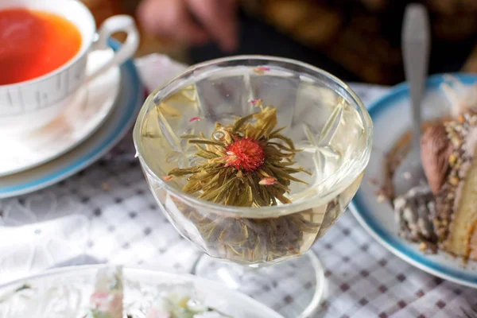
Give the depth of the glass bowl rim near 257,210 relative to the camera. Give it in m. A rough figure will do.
0.31 m

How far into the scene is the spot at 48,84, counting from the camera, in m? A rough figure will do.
0.39 m

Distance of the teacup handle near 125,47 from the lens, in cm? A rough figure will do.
44 cm

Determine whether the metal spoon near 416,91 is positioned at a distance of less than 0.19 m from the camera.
No

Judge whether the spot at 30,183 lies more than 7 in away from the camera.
Yes

